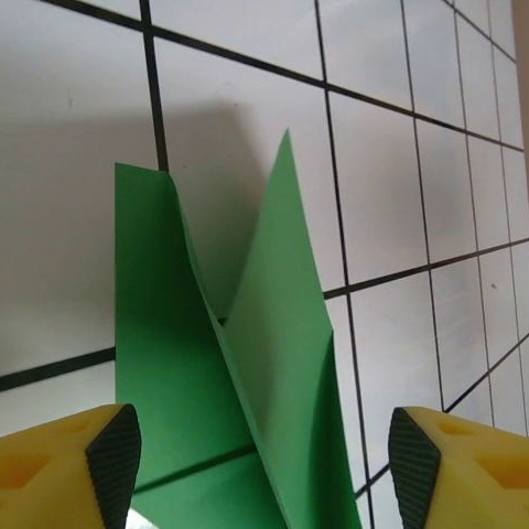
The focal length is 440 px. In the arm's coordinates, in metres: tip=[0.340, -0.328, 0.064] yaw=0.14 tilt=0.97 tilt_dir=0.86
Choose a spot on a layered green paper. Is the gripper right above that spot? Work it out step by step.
Layered green paper: pixel (234, 399)
Spot straight below the gripper: (131, 396)
Gap right in the image ~ 0.041 m
Gap up in the image ~ -0.007 m
Image right, in the arm's axes = (cos(yaw), sin(yaw)) = (cos(0.14), sin(0.14)) = (0.990, 0.140)
Image up, in the arm's axes = (-sin(yaw), cos(yaw)) = (-0.140, 0.990)
Move = gap right * image right + gap up * image up = 0.041 * (0.990, 0.140) + (-0.007) * (-0.140, 0.990) = (0.042, -0.001) m
New position = tip + move = (0.340, -0.328) + (0.042, -0.001) = (0.382, -0.329) m
Length of the move = sqrt(0.042**2 + (-0.001)**2) = 0.042 m
Lined up (within 0.02 m)? 0.042 >= 0.02, so no
